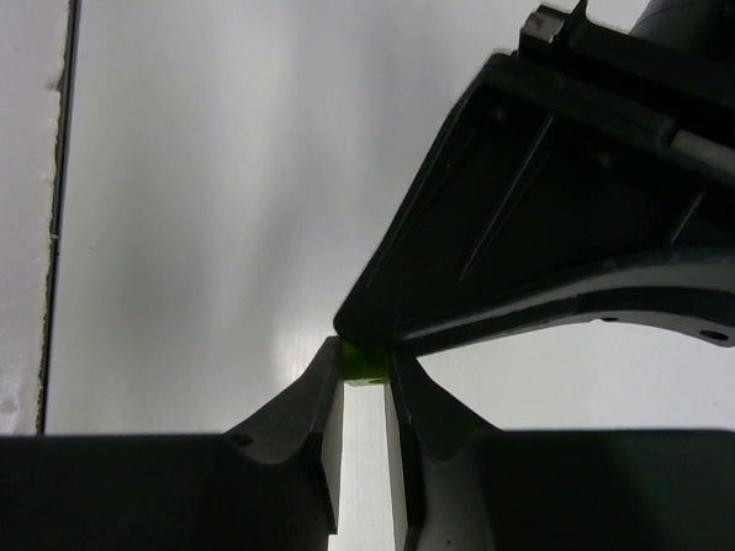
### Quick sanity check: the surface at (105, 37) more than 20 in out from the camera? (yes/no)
no

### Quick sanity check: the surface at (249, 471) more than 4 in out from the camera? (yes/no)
no

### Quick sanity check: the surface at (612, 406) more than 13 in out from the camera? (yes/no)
yes

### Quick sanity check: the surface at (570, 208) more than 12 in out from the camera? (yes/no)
no

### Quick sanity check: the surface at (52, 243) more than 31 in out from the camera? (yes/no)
no

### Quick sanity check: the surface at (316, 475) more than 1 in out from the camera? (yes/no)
yes

